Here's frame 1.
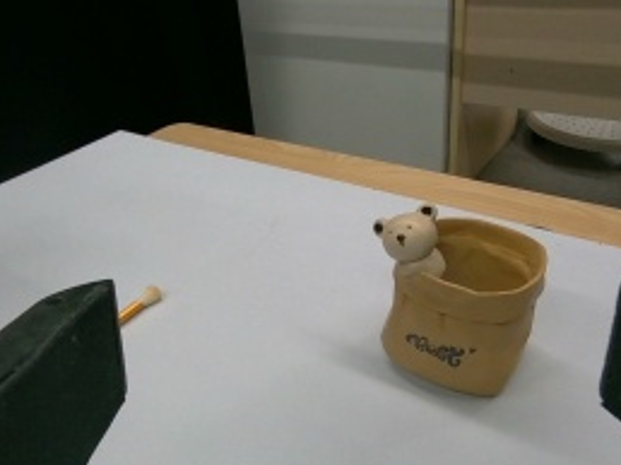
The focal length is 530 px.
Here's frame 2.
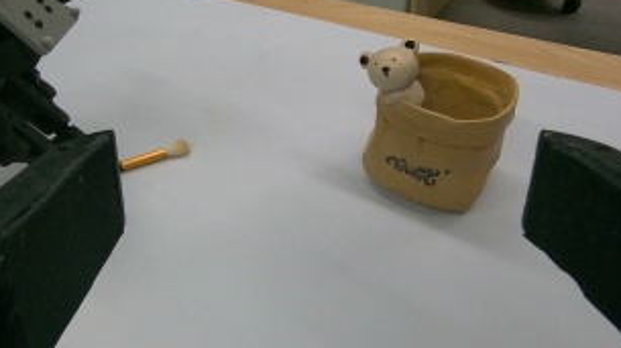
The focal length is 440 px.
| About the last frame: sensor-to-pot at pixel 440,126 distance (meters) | 0.237 |
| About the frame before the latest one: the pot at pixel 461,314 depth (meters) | 0.260 |
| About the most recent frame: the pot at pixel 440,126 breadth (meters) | 0.072 |
